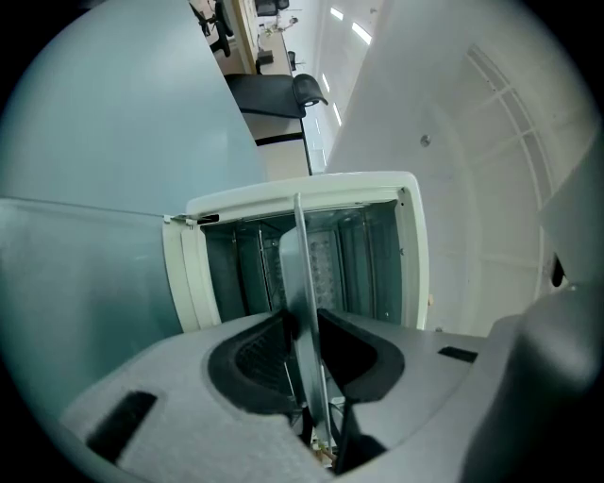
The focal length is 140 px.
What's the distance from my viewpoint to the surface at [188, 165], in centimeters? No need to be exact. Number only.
15
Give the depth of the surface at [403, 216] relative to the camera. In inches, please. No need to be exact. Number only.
5
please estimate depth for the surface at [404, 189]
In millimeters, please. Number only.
122
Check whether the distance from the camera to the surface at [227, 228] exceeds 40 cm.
no
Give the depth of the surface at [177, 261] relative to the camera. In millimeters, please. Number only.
106
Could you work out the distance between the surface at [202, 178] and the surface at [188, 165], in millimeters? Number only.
35
